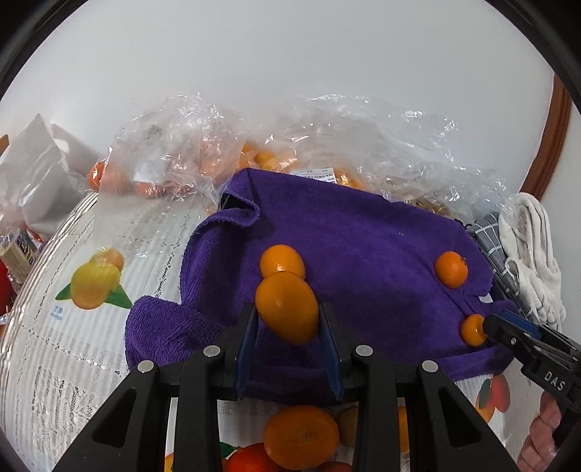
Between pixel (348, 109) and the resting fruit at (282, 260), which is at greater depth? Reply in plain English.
Pixel (348, 109) is further away.

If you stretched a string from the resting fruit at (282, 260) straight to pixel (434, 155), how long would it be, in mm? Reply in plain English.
Estimated: 297 mm.

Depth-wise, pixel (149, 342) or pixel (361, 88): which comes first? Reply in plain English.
Pixel (149, 342), by the look of it.

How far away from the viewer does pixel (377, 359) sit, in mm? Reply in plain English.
Depth: 71 mm.

